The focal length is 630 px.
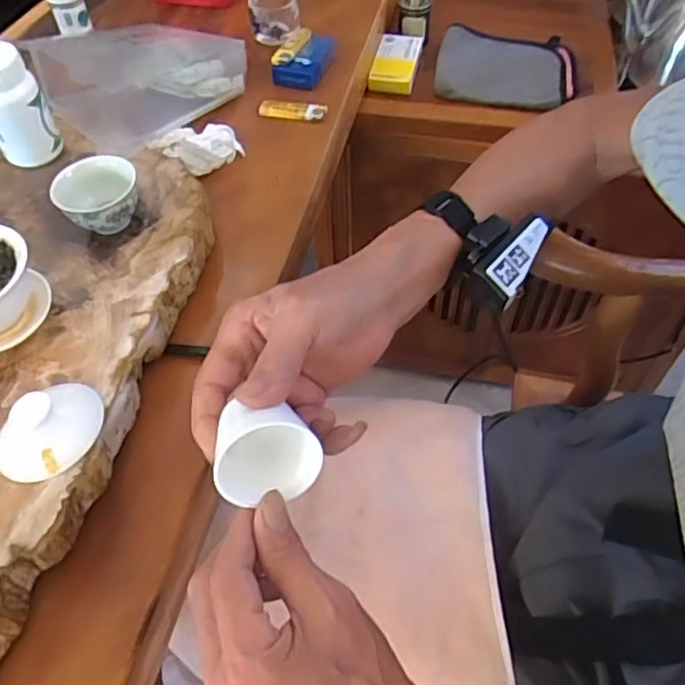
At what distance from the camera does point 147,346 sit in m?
0.49

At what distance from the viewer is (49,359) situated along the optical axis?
0.49 metres

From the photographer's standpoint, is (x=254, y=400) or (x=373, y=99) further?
(x=373, y=99)

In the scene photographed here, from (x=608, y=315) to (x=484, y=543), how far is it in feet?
0.81

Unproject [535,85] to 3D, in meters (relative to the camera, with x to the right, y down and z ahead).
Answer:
(0.267, -0.355, 0.874)

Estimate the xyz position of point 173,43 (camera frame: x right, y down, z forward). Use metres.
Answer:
(-0.193, -0.342, 0.716)

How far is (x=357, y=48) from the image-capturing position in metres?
0.82

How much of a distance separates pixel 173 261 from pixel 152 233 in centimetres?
4.8

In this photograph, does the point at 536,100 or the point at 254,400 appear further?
the point at 536,100

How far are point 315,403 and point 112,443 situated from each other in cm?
16.7

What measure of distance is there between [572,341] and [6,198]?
929 millimetres

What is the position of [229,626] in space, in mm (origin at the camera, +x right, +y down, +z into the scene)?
(-50, 126, 283)

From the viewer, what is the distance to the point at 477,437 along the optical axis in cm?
59.2

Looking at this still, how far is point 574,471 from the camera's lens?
1.736ft

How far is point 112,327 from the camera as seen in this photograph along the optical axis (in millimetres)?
502

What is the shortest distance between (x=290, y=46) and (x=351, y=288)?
52.8cm

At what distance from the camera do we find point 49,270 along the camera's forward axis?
1.779 ft

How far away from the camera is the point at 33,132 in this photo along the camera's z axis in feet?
1.97

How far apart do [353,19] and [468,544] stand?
698 mm

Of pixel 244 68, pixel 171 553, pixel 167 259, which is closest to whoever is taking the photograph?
pixel 171 553

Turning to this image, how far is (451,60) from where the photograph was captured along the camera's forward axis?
0.88m

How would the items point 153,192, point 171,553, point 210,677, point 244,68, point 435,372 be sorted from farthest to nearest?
point 435,372 > point 244,68 > point 153,192 > point 171,553 > point 210,677

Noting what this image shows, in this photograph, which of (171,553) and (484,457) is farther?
(484,457)
